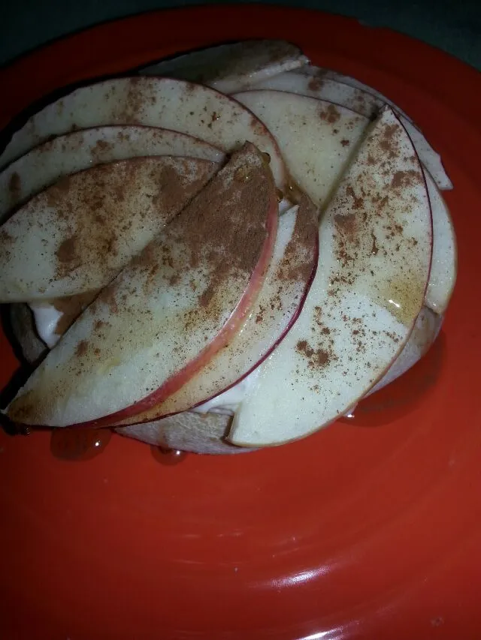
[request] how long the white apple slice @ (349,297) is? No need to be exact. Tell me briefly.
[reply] The estimate for the length of the white apple slice @ (349,297) is 7 cm.
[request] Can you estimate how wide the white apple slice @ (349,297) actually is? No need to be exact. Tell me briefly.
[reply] A grasp on the white apple slice @ (349,297) requires a jaw opening of about 2 cm.
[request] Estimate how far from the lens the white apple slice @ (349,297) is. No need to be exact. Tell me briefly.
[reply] The estimated depth of the white apple slice @ (349,297) from the camera is 18 cm.
